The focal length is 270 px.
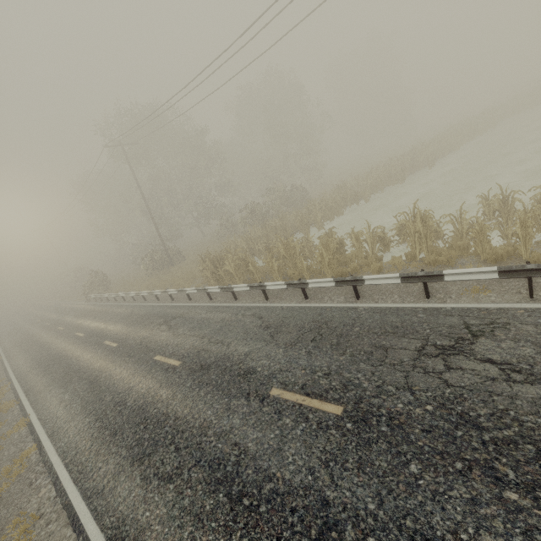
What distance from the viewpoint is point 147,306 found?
17453 mm

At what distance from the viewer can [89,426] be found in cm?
787

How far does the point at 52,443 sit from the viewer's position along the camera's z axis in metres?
7.92

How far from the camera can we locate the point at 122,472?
586cm

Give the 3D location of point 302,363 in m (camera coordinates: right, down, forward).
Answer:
(0.77, 2.28, 6.61)

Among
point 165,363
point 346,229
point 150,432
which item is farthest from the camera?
point 346,229

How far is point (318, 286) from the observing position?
9.07 metres

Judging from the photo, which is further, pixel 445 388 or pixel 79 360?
pixel 79 360

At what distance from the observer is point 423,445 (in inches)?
156

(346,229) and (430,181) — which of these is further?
(430,181)

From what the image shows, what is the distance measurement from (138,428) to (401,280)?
790 cm

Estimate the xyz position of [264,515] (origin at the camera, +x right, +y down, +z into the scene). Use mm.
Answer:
(-94, 3626, 4008)

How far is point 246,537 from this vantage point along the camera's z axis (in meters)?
3.86

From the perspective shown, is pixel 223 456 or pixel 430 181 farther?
pixel 430 181

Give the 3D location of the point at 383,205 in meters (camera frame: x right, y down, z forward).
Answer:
(8.30, -4.76, 19.89)

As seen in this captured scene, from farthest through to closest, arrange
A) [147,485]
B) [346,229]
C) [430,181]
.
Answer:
[430,181]
[346,229]
[147,485]

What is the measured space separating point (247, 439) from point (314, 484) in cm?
162

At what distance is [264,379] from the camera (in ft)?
21.7

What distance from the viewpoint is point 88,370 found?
11.5 m
